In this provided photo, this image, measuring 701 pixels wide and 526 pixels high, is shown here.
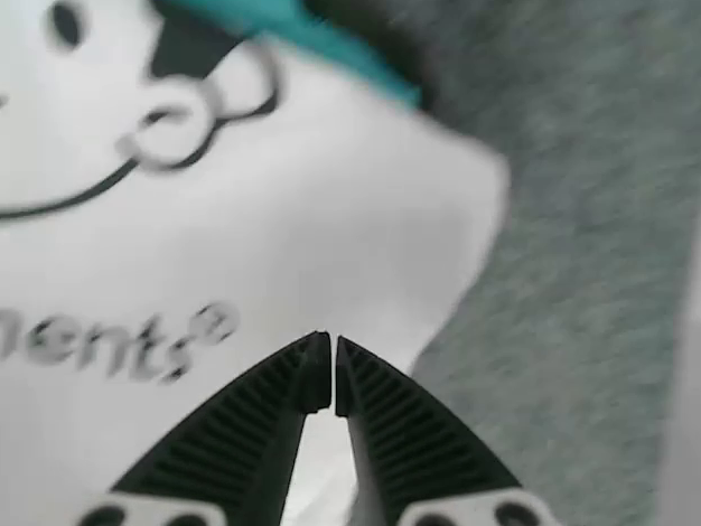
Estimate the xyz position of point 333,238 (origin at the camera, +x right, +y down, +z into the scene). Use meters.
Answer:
(-0.007, -0.010, 0.205)

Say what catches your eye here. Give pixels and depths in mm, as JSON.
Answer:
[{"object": "white cartoon-print shirt", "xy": [272, 215], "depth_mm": 196}]

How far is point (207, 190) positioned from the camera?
0.611 feet

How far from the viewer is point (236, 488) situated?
0.08 m

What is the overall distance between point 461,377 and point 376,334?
0.185 feet

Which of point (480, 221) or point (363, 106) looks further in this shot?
point (480, 221)

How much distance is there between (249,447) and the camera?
0.09 metres

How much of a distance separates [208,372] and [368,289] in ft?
0.24

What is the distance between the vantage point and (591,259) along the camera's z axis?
25.4 centimetres

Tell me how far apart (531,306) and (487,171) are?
73 mm

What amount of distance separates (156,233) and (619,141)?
0.21 metres

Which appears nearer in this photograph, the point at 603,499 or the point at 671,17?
the point at 671,17

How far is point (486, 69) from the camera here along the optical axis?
0.21 m

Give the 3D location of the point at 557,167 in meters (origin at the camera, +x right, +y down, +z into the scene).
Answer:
(0.097, -0.045, 0.236)

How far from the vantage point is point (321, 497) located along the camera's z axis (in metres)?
0.22

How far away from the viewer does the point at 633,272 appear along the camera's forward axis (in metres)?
0.26

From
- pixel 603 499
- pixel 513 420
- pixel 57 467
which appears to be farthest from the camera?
pixel 603 499

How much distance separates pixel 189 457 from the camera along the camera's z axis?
3.45 inches
